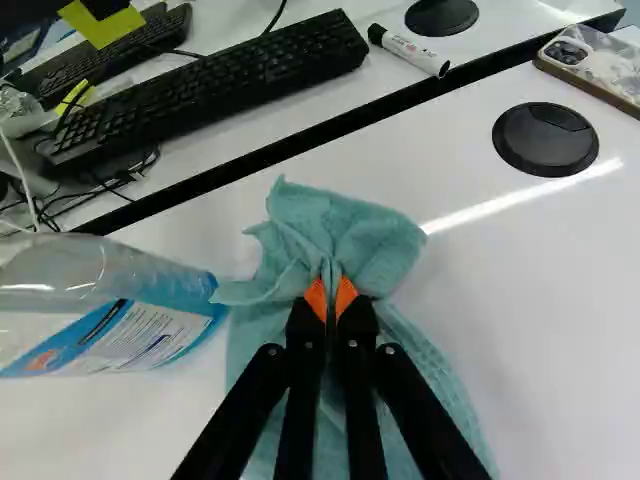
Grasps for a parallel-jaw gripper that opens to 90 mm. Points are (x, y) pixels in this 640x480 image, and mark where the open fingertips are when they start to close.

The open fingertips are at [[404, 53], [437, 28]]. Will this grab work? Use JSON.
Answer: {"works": false, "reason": "finger_hits_object"}

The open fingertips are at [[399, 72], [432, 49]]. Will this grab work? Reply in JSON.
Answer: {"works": true}

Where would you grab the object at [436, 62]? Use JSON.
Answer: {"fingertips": [[389, 68], [422, 41]]}

